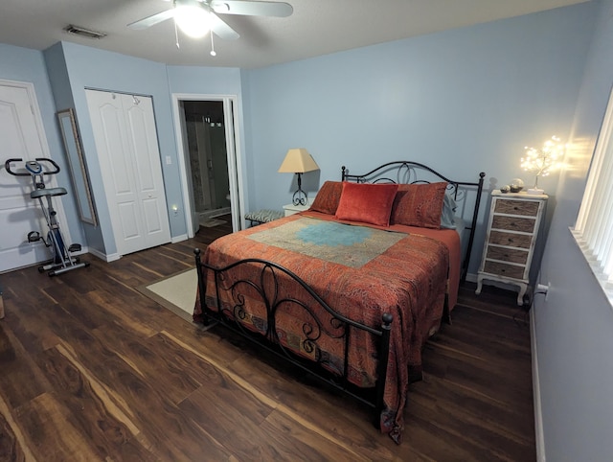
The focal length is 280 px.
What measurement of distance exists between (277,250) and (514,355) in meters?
1.84

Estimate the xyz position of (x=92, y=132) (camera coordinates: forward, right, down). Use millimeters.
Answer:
(3367, -2552, -1170)

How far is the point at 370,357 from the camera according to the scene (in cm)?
146

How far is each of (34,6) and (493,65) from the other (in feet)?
12.7

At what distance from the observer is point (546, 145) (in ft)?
7.95

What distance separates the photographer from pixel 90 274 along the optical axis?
10.9ft

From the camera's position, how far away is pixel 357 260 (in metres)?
1.84

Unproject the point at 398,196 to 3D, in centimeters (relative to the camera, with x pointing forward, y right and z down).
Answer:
(282, 92, -35)

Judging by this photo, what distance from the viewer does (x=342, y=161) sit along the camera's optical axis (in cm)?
366

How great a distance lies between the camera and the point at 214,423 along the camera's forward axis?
155 cm

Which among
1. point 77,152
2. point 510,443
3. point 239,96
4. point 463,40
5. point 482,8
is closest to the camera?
point 510,443

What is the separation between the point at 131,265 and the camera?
3.56 metres

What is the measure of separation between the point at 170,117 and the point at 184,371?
354cm

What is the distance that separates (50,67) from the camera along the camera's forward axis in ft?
10.8

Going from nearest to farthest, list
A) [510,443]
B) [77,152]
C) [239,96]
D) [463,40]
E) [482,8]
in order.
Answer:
1. [510,443]
2. [482,8]
3. [463,40]
4. [77,152]
5. [239,96]

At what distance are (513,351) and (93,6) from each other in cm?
414

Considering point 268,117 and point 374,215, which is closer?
point 374,215

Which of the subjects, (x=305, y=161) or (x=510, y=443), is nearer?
(x=510, y=443)

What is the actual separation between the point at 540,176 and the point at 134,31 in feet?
13.3

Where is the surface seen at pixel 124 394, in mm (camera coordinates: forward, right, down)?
(1729, -1111, 1000)

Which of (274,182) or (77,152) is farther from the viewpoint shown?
(274,182)

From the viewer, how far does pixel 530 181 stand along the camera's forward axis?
2596mm

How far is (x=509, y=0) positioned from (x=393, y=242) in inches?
79.9
